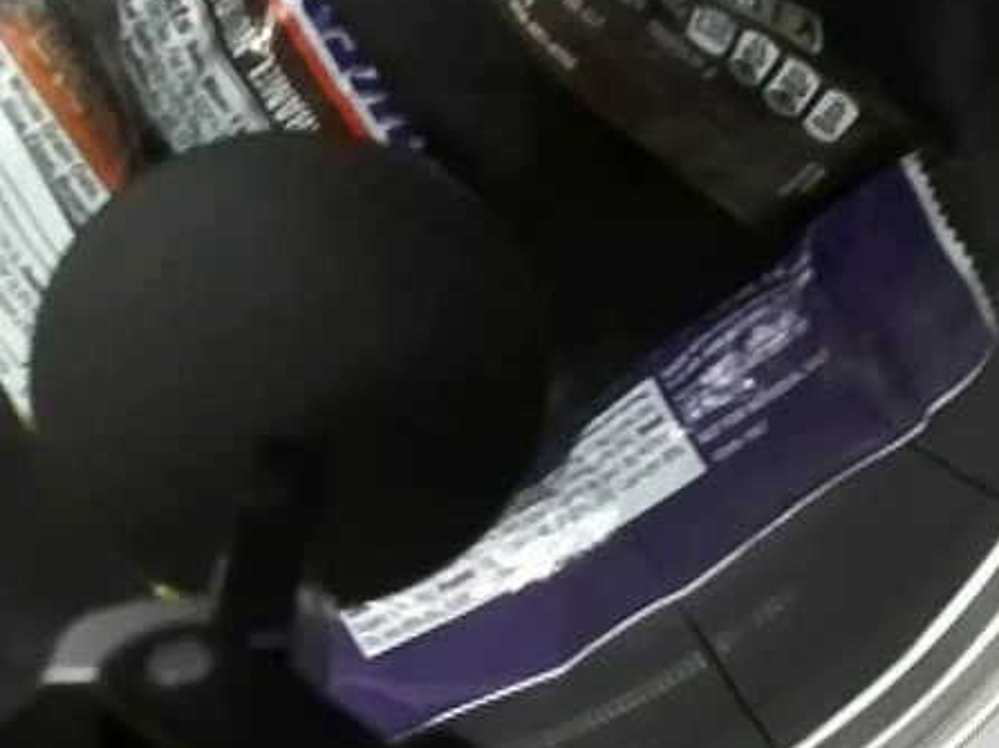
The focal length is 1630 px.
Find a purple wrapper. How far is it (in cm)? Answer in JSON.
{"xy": [820, 363], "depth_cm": 27.8}
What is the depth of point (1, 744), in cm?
11.0
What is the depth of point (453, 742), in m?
0.097
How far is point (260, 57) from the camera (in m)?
0.269
